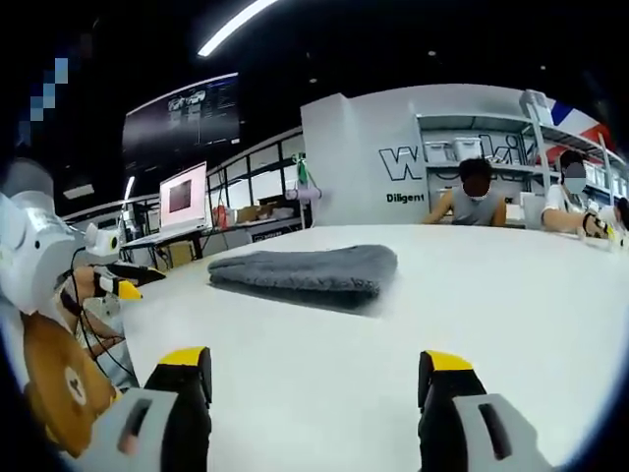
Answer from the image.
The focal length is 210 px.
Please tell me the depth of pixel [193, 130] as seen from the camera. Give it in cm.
61.3 centimetres
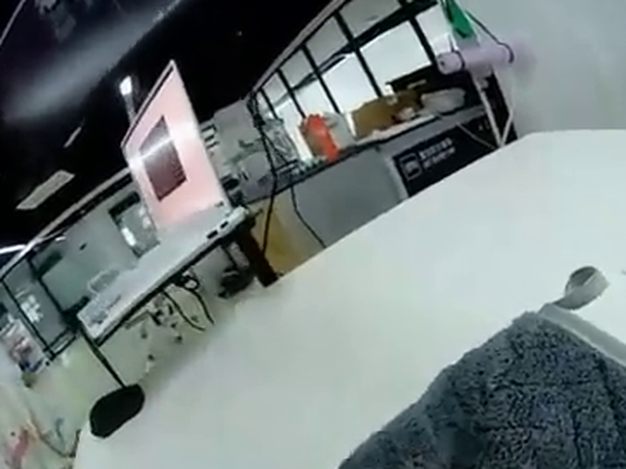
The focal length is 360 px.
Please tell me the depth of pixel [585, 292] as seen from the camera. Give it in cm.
23.2 centimetres
